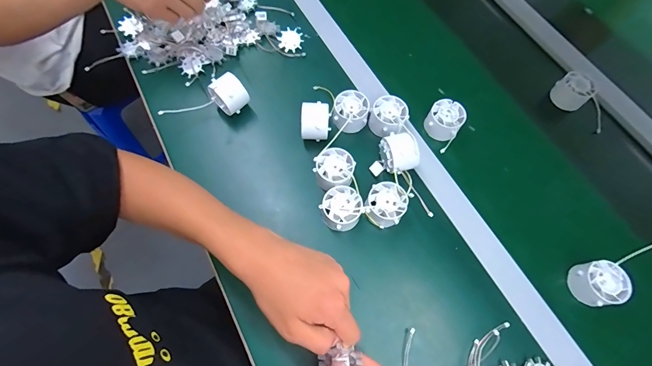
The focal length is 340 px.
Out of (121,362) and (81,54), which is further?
(81,54)

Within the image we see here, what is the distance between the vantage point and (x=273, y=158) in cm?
48.5

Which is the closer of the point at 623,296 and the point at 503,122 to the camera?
the point at 623,296

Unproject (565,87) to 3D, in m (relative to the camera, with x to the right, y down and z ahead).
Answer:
(0.370, -0.149, 0.519)

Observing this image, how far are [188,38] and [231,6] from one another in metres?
0.090

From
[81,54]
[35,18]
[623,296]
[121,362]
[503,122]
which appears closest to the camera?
[121,362]

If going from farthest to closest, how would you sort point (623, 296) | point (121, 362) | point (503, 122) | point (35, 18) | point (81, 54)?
point (81, 54) > point (503, 122) > point (35, 18) > point (623, 296) > point (121, 362)

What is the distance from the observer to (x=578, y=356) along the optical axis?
388 millimetres

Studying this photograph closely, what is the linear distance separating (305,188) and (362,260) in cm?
12.2

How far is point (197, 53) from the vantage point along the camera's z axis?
1.688ft

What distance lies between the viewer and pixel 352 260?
17.05 inches

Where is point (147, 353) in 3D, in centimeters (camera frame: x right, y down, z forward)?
(-13.4, 12.9, 25.3)

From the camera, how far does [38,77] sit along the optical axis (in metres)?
0.675

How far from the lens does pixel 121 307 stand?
0.863 ft

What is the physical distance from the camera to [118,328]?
24.7cm

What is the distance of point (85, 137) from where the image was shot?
0.352m

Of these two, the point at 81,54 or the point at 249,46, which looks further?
the point at 81,54

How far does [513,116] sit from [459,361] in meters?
0.421

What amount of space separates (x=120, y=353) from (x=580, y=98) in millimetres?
650

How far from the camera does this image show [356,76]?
53.6 centimetres

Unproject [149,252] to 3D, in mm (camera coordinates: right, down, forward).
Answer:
(-266, 104, 506)

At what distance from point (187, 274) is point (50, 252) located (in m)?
0.290

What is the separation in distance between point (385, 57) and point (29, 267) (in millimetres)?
715
